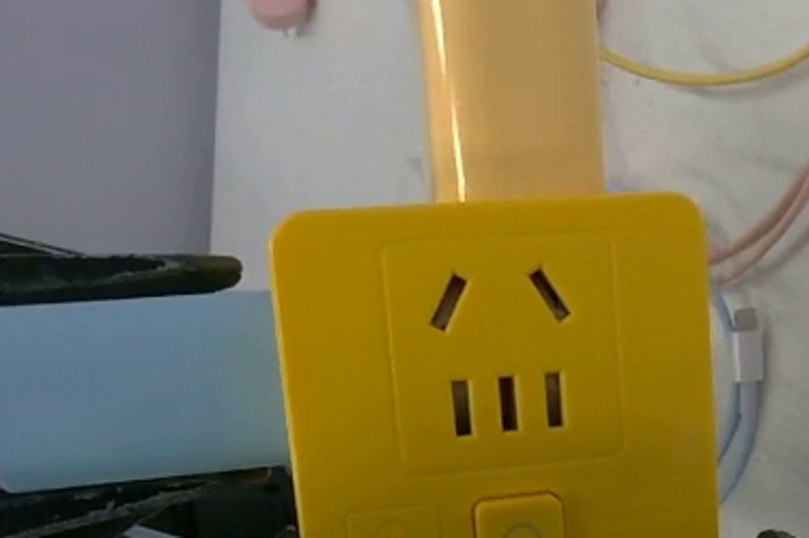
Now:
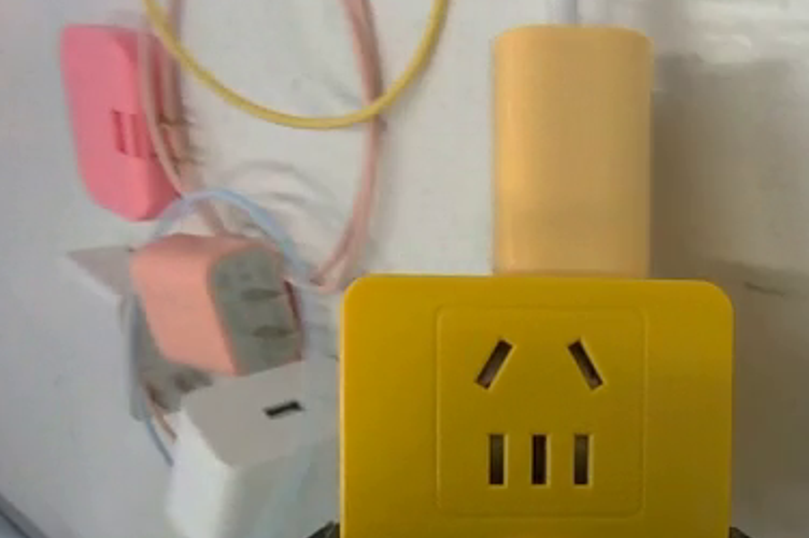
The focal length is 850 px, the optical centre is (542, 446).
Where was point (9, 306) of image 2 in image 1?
[300, 178]
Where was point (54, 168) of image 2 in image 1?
[405, 68]
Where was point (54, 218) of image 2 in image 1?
[386, 114]
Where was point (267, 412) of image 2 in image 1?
hidden
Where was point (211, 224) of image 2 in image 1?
hidden
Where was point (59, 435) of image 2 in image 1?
hidden
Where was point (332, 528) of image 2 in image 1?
on the gripper
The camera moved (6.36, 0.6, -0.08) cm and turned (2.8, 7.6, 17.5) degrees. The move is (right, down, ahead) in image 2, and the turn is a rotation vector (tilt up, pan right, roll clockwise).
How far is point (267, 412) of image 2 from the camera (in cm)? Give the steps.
Same point in image 1: hidden, so can't triangulate
Depth by eye ≈ 24.7 cm
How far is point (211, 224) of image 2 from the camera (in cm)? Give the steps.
Same point in image 1: hidden, so can't triangulate
Depth by eye ≈ 29.7 cm
